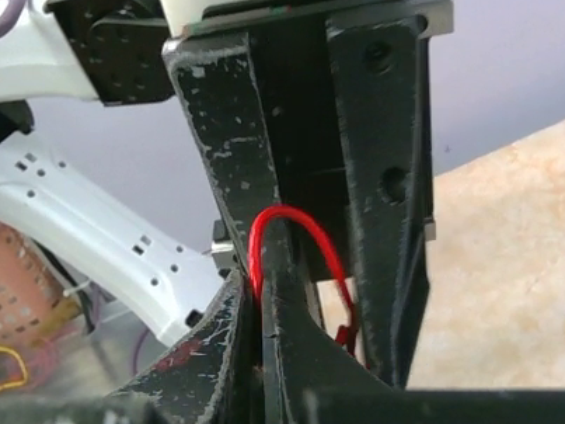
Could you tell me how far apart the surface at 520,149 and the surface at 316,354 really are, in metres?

I get 0.664 metres.

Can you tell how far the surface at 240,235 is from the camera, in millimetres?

Estimated at 169 millimetres.

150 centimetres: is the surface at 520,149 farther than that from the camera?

no

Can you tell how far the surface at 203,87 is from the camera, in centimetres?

The depth is 15.4 centimetres.

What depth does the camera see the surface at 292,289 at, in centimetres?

The surface at 292,289 sits about 12.8 centimetres away.

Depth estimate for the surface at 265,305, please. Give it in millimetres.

Looks like 119 millimetres.

